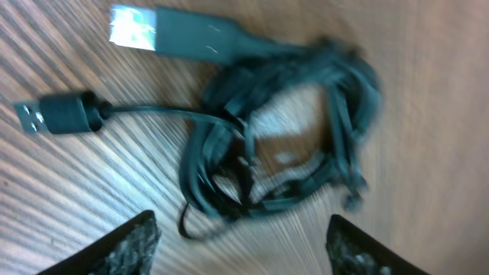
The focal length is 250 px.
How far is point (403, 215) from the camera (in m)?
0.232
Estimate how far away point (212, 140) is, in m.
0.112
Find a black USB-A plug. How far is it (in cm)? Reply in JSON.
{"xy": [192, 35], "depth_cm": 8.7}
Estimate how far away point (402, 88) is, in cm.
13.2
